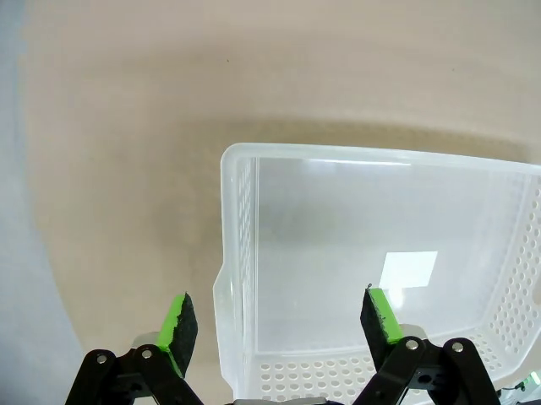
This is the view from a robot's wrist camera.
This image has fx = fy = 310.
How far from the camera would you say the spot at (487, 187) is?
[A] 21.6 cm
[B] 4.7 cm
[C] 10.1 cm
A
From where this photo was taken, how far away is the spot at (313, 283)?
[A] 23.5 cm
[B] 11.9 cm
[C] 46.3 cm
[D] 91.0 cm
A
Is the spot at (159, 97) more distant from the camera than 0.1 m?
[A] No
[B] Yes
B
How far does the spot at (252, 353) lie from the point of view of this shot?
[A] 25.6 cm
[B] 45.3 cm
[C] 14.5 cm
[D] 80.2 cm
A
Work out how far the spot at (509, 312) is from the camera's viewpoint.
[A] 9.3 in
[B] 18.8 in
A
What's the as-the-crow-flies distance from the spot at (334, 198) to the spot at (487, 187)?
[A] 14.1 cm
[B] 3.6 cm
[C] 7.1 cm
A
